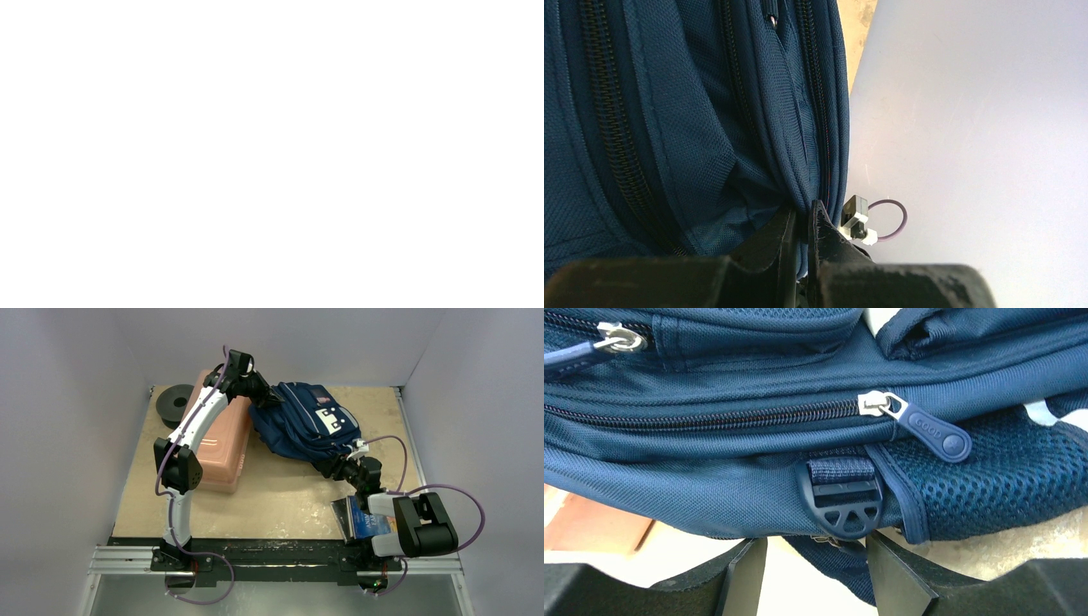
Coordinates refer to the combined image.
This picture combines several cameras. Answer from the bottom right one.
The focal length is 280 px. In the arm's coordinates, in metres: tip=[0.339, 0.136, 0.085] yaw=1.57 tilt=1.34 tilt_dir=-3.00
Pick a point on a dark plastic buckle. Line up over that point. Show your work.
Dark plastic buckle: at (844, 500)
Spot straight below the gripper: (816, 533)
Gap right in the picture ≈ 0.031 m
Gap up in the picture ≈ 0.000 m
Picture right, in the arm's axes = (cos(yaw), sin(yaw)) = (cos(1.57), sin(1.57)) = (0.001, 1.000)
Picture up, in the arm's axes = (-sin(yaw), cos(yaw)) = (-1.000, 0.001)
Move = gap right * picture right + gap up * picture up = 0.031 * (0.001, 1.000) + 0.000 * (-1.000, 0.001) = (0.000, 0.031) m
New position = tip + move = (0.339, 0.136) + (0.000, 0.031) = (0.339, 0.167) m
Length of the move = sqrt(0.000^2 + 0.031^2) = 0.031 m
Lined up to begin with (within 0.02 m)? 0.031 >= 0.02, so no
